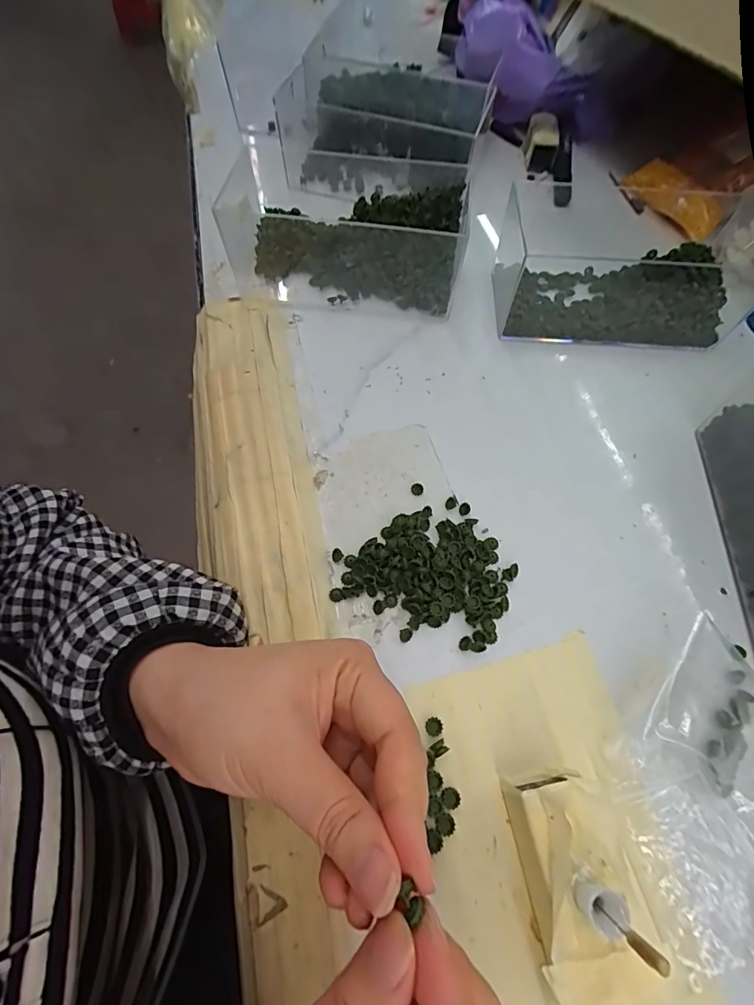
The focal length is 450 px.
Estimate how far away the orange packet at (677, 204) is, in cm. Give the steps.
Edge pixels: (625, 176), (711, 234)
Actual size ≈ 9.7 cm
Size in pixels = sqrt((711 - 625)^2 + (234 - 176)^2) = 104 px
Distance from the camera = focal length * actual size / size in pixels = 450 * 9.7 / 104 = 42.0 cm
